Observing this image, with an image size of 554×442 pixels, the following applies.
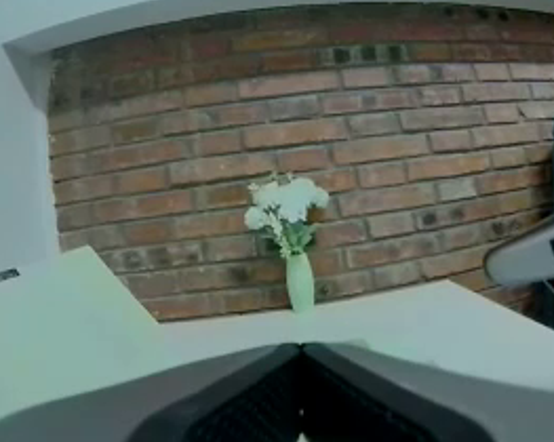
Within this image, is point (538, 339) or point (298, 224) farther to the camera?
point (298, 224)

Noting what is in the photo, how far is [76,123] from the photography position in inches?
26.13

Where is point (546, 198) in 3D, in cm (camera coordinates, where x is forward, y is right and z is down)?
(69.1, 71.9, -4.3)

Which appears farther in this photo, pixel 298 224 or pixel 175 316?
pixel 175 316

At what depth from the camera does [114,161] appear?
2.205 feet

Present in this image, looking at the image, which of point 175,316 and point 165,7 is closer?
point 165,7

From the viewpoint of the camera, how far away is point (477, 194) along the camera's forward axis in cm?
68.8

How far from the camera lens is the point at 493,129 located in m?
0.678

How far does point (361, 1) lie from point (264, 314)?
2.400ft

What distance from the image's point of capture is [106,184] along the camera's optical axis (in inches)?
26.59

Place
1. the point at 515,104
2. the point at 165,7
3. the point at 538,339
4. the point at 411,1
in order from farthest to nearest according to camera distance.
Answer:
the point at 515,104 > the point at 411,1 > the point at 165,7 > the point at 538,339

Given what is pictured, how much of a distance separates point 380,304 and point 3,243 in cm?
77.1

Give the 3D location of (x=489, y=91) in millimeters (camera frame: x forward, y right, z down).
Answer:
(671, 543, -321)

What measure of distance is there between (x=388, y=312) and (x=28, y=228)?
0.767 metres

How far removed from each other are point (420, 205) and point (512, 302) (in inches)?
15.08

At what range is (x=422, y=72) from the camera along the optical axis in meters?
0.665

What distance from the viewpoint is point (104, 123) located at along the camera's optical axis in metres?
0.666

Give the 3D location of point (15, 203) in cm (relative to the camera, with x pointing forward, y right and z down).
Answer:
(56.7, -55.0, -2.5)

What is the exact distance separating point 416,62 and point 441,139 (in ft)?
0.655

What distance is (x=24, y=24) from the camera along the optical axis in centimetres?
49.6

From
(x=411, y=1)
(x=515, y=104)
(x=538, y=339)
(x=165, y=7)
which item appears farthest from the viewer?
(x=515, y=104)

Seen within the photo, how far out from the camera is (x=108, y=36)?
64.7 centimetres

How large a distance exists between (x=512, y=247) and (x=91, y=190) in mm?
769
